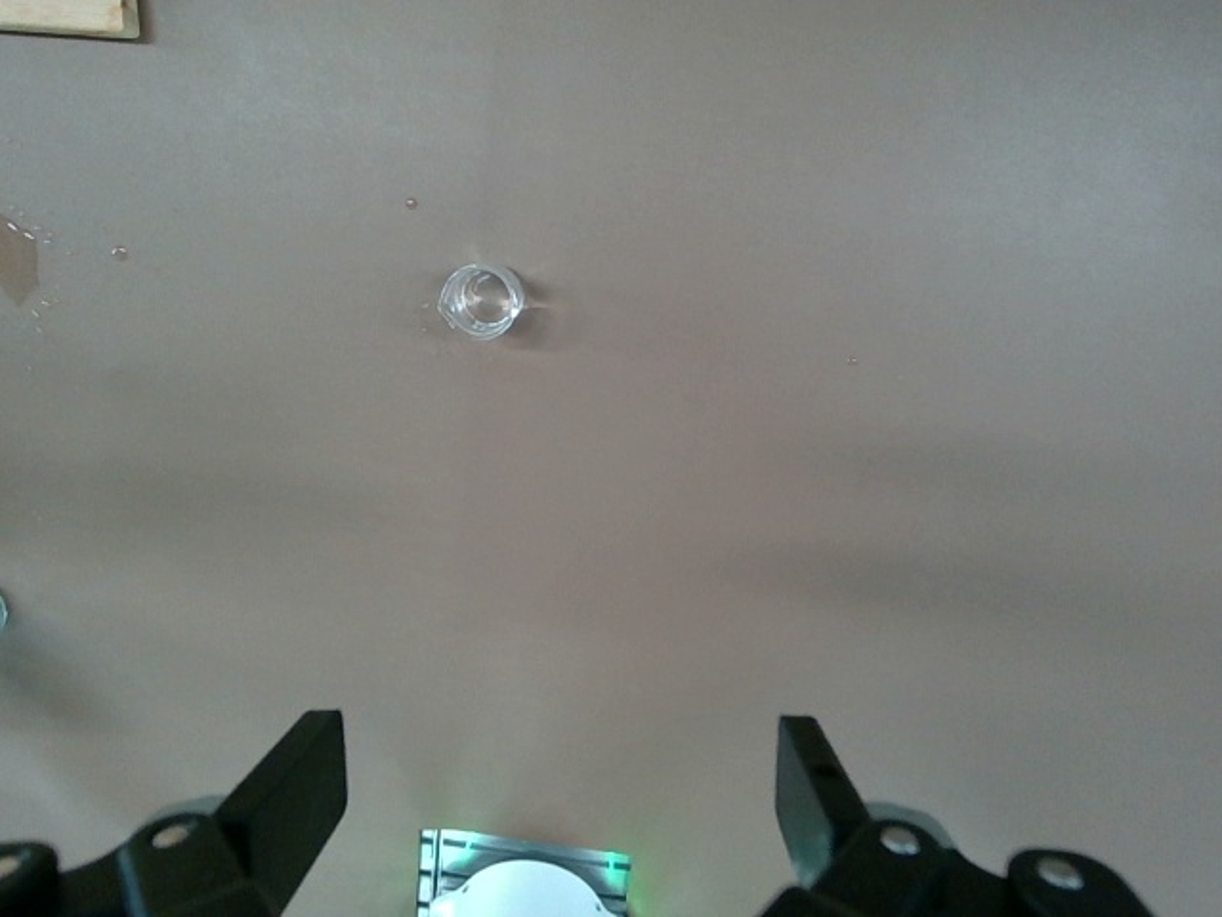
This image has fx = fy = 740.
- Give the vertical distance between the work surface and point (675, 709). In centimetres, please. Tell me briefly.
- Relative to the work surface, the height of point (675, 709) is 0.0 centimeters.
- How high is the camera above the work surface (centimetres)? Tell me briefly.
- The lens's height over the work surface is 54.4 centimeters.
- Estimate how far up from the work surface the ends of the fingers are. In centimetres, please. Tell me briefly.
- To bring its tips level with the work surface, the hand must descend 40.6 centimeters.
